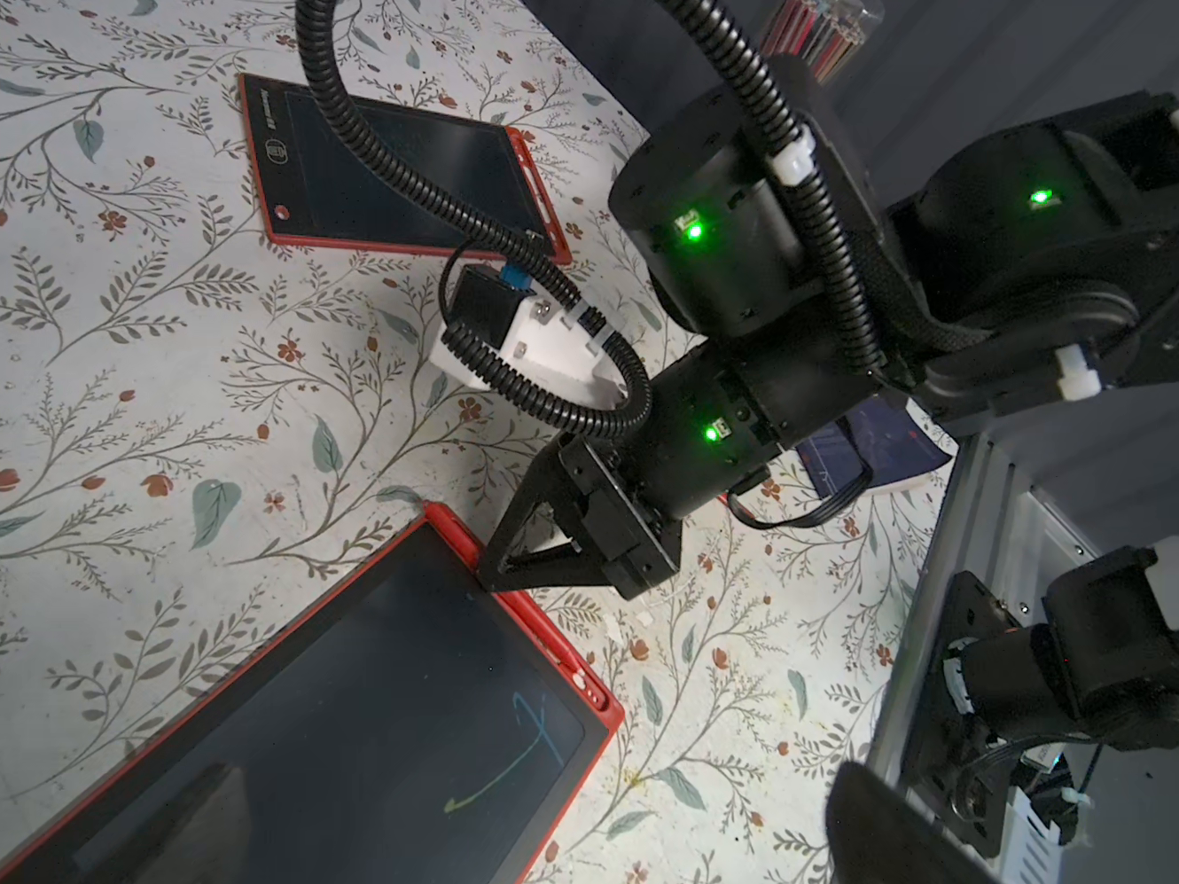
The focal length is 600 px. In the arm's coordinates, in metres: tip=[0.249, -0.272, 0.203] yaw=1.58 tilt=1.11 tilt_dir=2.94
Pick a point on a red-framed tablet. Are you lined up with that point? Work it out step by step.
Red-framed tablet: pixel (417, 722)
Where the gripper would land if lowered straight down: (353, 848)
Gap right in the image ≈ 0.021 m
Gap up in the image ≈ 0.045 m
Image right, in the arm's axes = (cos(yaw), sin(yaw)) = (cos(1.58), sin(1.58)) = (-0.009, 1.000)
Image up, in the arm's axes = (-sin(yaw), cos(yaw)) = (-1.000, -0.009)
Move = gap right × image right + gap up × image up = 0.021 × (-0.009, 1.000) + 0.045 × (-1.000, -0.009) = (-0.045, 0.021) m
Target = tip + move = (0.249, -0.272) + (-0.045, 0.021) = (0.204, -0.251) m
Length of the move = √((-0.045)² + 0.021²) = 0.050 m
Lined up (within 0.02 m)? 0.050 ≥ 0.02, so no
